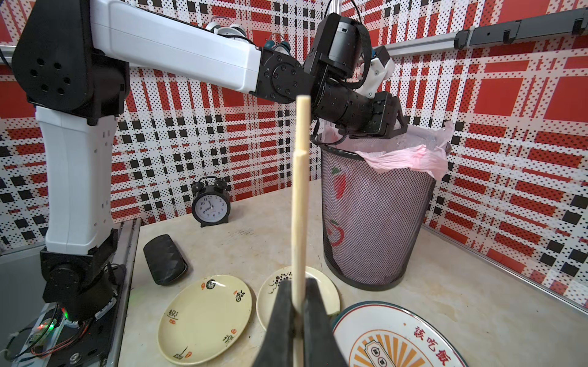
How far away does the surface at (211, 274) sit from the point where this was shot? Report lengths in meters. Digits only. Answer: 0.452
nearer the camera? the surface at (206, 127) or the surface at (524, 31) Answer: surface at (524, 31)
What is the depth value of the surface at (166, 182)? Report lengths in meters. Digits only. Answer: 0.657
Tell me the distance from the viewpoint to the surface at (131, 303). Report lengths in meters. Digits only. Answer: 0.391
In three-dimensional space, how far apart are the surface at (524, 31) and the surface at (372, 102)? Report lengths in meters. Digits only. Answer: 0.315
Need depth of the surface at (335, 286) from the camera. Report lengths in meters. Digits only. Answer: 0.429
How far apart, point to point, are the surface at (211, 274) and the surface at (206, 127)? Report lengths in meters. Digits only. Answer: 0.428
